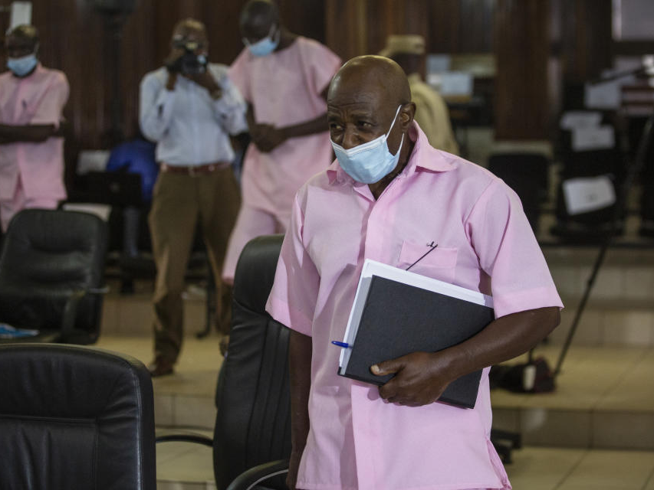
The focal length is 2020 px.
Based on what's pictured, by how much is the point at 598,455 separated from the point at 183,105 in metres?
2.45

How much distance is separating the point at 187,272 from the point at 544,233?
2.74m

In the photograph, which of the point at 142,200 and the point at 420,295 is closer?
the point at 420,295

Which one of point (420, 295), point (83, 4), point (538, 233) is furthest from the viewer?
point (83, 4)

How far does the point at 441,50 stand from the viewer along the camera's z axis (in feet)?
77.2

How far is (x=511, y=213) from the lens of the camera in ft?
10.6

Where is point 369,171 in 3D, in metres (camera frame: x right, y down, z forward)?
(0.07, -0.12, 3.36)

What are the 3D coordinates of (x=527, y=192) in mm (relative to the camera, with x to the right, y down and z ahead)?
(1096, -286, 11035)

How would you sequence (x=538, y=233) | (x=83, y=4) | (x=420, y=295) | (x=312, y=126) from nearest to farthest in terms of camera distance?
(x=420, y=295) → (x=312, y=126) → (x=538, y=233) → (x=83, y=4)

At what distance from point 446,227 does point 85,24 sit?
12.3 m

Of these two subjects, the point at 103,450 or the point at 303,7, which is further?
the point at 303,7

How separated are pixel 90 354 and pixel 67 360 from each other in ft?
0.15

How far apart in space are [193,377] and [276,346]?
3766mm

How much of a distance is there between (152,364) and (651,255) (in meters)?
4.66

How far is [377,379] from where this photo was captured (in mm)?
3148

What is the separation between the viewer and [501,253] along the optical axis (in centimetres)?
321

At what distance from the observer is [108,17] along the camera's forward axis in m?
14.7

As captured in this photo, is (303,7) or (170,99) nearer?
(170,99)

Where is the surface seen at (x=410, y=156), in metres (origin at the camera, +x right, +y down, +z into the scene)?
(0.14, -0.15, 3.46)

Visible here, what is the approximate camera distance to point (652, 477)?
7176 mm

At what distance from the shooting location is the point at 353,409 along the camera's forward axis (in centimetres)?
327

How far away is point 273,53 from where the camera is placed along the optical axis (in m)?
8.22

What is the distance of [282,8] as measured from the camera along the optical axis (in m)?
17.6
